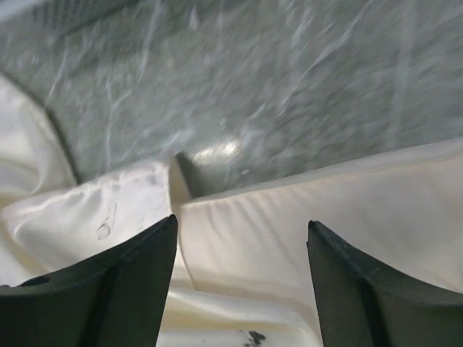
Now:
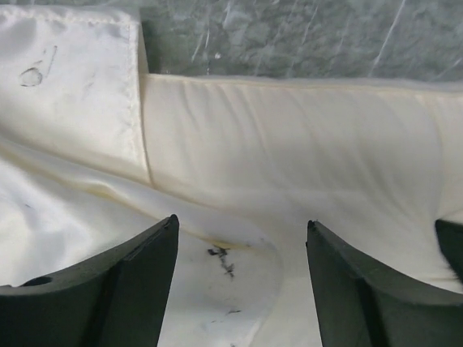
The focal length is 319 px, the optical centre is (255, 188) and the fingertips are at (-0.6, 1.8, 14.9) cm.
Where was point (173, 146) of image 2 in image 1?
[208, 259]
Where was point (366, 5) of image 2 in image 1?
[365, 84]
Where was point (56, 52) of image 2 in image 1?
[116, 207]
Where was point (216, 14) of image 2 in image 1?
[236, 139]
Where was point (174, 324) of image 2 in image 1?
out of view
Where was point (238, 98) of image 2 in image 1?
[253, 206]
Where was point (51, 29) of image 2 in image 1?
[111, 192]
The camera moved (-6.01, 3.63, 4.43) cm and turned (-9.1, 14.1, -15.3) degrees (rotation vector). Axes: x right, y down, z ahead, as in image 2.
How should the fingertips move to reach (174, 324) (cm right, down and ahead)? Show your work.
Match in image 1: out of view, so can't triangulate
Estimated depth ≈ 21.3 cm
Right of the camera = (x - centre x) × depth / focal length = (174 - 255) × 21.3 / 319 = -5.4 cm
Down from the camera = (y - centre y) × depth / focal length = (324 - 188) × 21.3 / 319 = 9.1 cm
Offset = (right, down, depth) - fingertips = (-5.4, 9.1, 21.3) - (-0.6, 1.8, 14.9) = (-4.8, 7.3, 6.4) cm
Between the fingers? no
